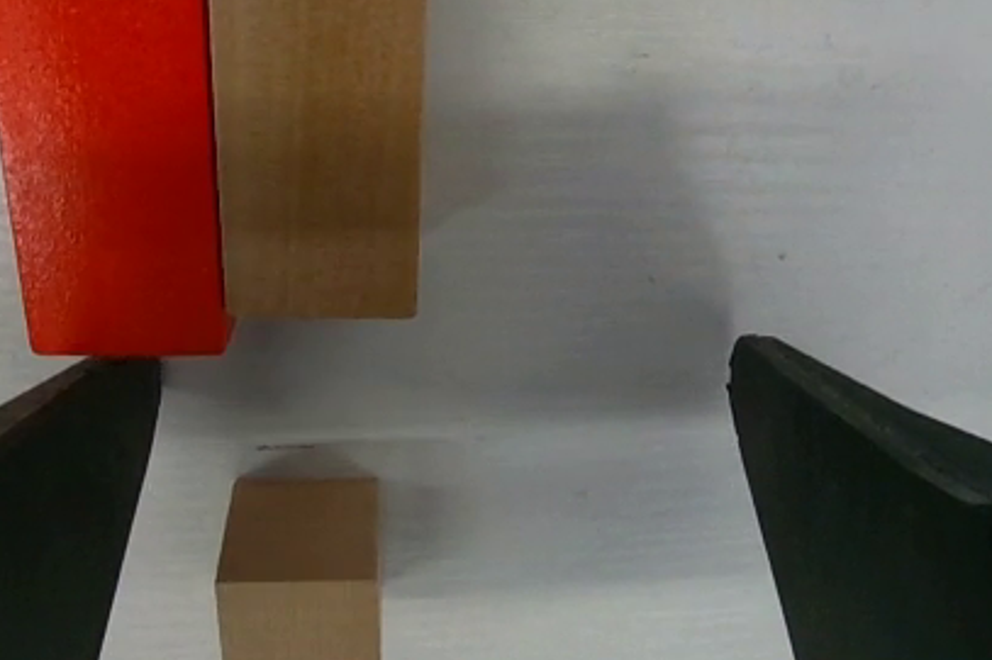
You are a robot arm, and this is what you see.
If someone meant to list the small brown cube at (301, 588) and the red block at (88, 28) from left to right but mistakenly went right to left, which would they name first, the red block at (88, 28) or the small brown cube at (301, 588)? The small brown cube
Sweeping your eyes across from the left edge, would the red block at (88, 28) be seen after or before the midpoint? Before
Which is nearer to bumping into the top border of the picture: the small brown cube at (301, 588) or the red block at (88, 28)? The red block
